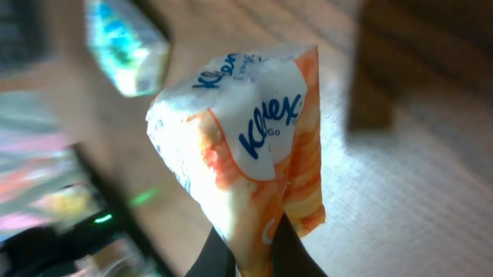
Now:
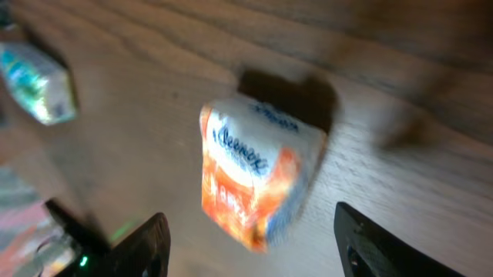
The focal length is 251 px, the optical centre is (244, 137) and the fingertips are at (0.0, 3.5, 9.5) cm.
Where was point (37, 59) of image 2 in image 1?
[138, 23]
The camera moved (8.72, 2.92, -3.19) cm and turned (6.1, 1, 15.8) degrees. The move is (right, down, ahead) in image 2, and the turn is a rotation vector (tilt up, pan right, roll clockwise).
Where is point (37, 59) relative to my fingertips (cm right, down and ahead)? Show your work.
Match in image 1: (138, 23)
Lens distortion: small
With the camera's turn undone = (138, 23) rotated by (-6.1, -1, -15.8) degrees = (114, 85)
Shift in x = 114 - 37 = 77 px
Pixels from centre = 114 - 244 = -130 px
Depth = (focal length × move right - pixels from centre × move ahead) / shift = (251 × 8.72 - (-130) × (-3.19)) / 77 = (2188.72 - 414.7) / 77 = 1774.02 / 77 = 23.0 cm
Right of the camera ≈ -19.2 cm
Down from the camera ≈ -7.3 cm
From the fingertips = (right, down, depth) - fingertips = (-19.2, -7.3, 23.0) - (0.0, 3.5, 9.5) = (-19.2, -10.8, 13.5) cm
Between the fingers? no
